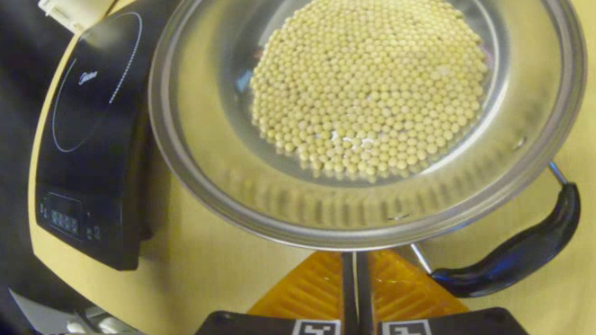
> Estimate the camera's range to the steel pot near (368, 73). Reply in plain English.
The camera sees the steel pot near (368, 73) at a depth of 191 millimetres.
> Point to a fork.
I'd need a view that shows the fork, and this one doesn't.
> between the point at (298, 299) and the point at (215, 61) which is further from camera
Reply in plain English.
Seen from the camera, of the point at (298, 299) and the point at (215, 61) the further one is the point at (215, 61).
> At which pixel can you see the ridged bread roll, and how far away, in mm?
This photo doesn't show any ridged bread roll.
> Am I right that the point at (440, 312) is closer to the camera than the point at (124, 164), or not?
yes
